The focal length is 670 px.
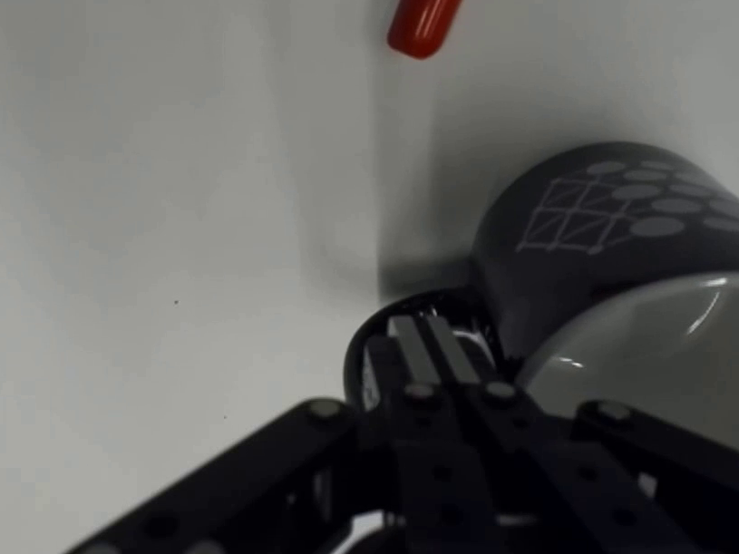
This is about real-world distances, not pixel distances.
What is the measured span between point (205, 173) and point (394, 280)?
0.08 m

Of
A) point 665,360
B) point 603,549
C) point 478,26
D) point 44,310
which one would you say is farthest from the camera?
point 44,310

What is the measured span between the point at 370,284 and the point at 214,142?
7.6cm

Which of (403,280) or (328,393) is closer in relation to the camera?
(403,280)

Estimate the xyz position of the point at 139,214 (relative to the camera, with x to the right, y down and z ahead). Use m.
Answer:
(-0.087, -0.024, 0.244)

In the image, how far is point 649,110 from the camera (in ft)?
0.70

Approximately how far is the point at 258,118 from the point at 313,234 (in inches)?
1.78

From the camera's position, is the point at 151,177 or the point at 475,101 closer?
the point at 475,101

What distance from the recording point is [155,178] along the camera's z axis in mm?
238

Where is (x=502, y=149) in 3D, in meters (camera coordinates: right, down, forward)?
(0.043, -0.042, 0.223)

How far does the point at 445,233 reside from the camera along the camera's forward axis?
9.31 inches

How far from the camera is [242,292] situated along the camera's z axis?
25.4cm

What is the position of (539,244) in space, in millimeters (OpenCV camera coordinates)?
(46, -9, 187)

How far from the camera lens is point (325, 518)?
12.1cm

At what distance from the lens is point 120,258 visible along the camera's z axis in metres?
0.25

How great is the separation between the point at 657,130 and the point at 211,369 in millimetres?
183

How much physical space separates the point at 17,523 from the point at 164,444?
4.19 inches

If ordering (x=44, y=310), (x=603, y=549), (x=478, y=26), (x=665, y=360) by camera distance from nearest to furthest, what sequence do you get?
1. (x=603, y=549)
2. (x=478, y=26)
3. (x=665, y=360)
4. (x=44, y=310)

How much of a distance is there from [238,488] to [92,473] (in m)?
0.24

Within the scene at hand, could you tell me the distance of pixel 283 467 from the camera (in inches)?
4.01

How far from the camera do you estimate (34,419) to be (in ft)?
0.96

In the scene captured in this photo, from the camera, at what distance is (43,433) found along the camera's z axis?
29.5 centimetres

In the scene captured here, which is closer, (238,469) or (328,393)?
(238,469)
